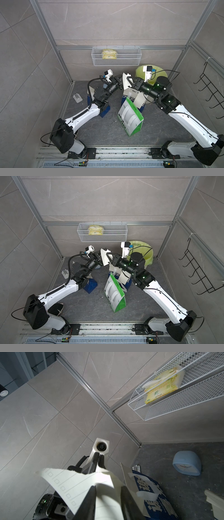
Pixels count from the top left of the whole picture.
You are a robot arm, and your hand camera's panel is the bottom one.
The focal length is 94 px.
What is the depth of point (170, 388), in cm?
29.8
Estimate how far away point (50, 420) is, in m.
0.637
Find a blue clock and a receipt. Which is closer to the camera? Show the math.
Blue clock: at (186, 463), depth ≈ 40.3 cm
Receipt: at (73, 483), depth ≈ 9.0 cm
Compare the depths: 9.0 < 40.3
Closer: receipt
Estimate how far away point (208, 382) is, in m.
0.320
